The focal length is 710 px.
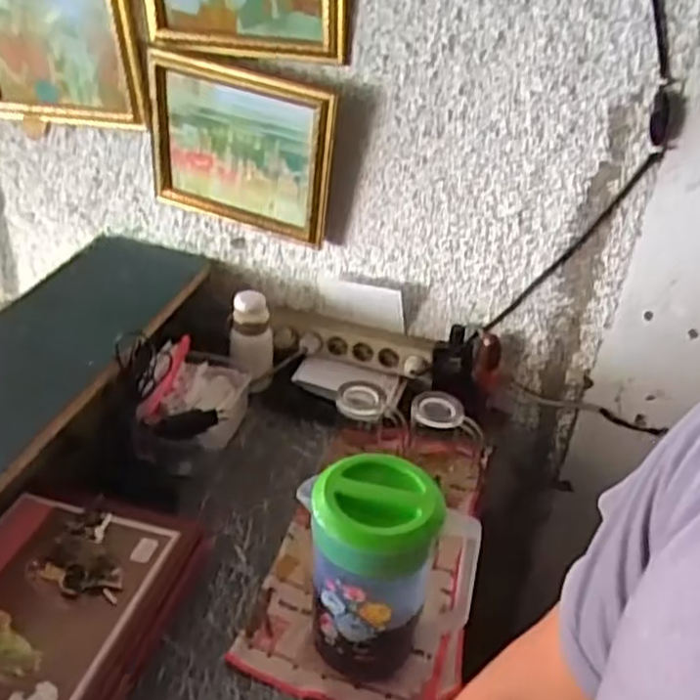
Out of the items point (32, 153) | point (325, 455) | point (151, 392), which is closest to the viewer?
point (151, 392)

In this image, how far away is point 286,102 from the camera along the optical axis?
3.325 ft

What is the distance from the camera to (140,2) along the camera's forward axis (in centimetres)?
104.5

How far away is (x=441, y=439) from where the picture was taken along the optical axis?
1060mm

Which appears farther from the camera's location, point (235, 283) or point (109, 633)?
point (235, 283)

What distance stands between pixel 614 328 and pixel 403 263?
336 millimetres

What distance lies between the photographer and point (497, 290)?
3.627ft

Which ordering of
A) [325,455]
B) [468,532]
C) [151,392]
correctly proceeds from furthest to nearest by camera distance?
[325,455] > [151,392] > [468,532]

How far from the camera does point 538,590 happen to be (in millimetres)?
1382

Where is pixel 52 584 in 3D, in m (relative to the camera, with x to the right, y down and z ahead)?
(-0.328, 0.258, 0.786)

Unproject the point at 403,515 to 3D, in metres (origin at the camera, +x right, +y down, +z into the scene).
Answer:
(0.051, 0.159, 0.682)

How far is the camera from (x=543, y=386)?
1.161 m

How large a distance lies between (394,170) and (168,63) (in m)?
0.365

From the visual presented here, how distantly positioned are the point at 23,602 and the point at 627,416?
35.06 inches

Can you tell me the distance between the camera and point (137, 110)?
1.133 metres

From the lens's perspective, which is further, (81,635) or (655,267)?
(655,267)

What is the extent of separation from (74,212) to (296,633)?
879 millimetres

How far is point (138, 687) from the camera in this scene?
0.751 m

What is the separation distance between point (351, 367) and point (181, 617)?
50.1cm

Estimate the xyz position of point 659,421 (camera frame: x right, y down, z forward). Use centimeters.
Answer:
(49.0, 11.4, 112.8)

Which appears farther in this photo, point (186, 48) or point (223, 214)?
point (223, 214)

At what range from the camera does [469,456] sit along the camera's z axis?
1093 millimetres

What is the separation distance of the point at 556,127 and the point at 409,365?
416 mm
